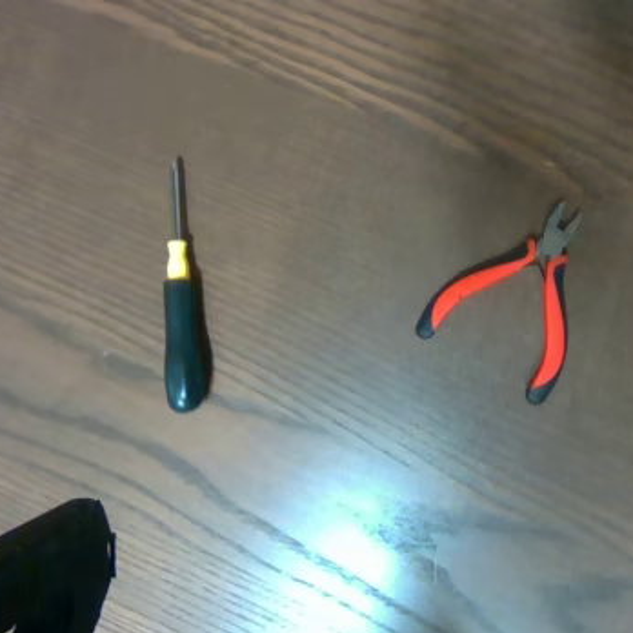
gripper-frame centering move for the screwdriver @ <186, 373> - left: 12.1 cm; down: 9.9 cm
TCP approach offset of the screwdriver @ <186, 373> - 21.9 cm
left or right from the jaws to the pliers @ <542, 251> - right
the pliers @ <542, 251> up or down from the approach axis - down
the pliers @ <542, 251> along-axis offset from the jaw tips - 24.4 cm
